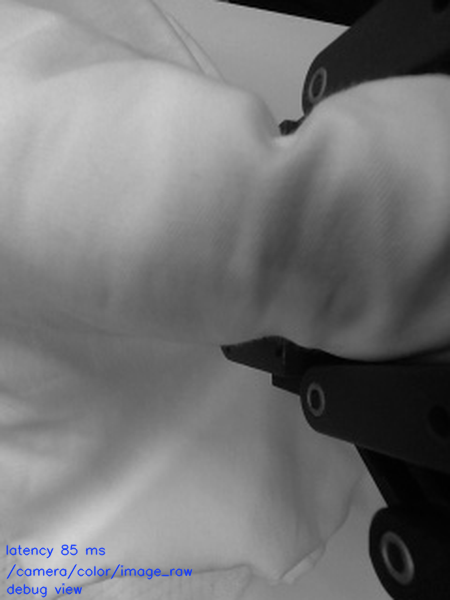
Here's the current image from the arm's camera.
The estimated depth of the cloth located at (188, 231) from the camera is 62 mm.
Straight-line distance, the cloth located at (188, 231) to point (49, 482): 119 mm.
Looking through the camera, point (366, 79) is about 67 mm away.
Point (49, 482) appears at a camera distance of 138 mm.
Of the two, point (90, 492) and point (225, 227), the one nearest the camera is point (225, 227).
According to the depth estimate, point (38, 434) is 136 mm from the camera.
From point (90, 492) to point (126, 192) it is 122 mm.
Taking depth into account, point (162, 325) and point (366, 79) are 55 mm apart.
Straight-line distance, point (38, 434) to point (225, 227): 113 mm.
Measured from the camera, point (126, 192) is 62 mm away.
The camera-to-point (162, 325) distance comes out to 76 mm.
